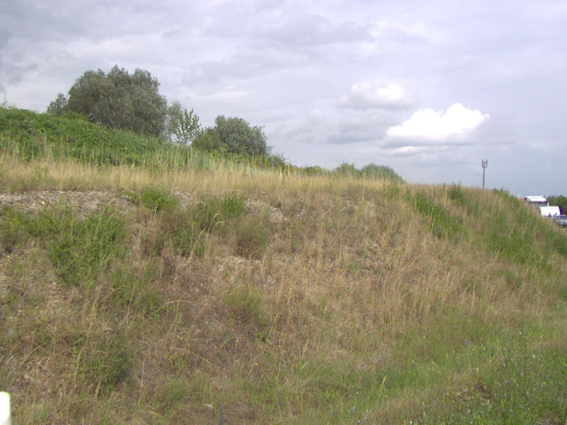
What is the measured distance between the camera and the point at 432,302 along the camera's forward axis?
28.4 ft

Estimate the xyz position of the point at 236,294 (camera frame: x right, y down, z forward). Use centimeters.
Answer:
(-63, 104, 685)

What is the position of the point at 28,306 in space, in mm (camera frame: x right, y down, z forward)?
(-2694, 950, 5269)

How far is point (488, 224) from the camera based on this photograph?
19.4m

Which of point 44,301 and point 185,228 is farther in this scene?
point 185,228

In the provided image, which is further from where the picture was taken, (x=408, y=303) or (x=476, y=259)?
(x=476, y=259)

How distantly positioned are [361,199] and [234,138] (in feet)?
201

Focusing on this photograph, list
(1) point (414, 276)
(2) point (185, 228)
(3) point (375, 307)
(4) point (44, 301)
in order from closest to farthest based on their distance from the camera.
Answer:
1. (4) point (44, 301)
2. (2) point (185, 228)
3. (3) point (375, 307)
4. (1) point (414, 276)

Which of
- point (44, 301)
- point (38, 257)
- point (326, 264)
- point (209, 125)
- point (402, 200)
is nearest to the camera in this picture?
point (44, 301)

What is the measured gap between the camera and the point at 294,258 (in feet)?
29.3

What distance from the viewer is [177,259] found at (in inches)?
281

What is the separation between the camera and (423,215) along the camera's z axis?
1521cm

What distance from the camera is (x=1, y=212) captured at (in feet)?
20.7

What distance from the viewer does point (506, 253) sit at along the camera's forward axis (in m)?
15.3

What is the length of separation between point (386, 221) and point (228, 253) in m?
5.94

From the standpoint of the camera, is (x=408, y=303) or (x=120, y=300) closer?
(x=120, y=300)

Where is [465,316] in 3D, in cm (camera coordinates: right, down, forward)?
(325, 180, 980)

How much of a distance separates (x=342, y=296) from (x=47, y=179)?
5.07 metres

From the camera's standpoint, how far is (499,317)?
404 inches

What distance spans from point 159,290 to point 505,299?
329 inches

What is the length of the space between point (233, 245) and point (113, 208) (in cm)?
192

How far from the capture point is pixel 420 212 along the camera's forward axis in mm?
15271

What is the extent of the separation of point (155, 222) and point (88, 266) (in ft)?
5.52
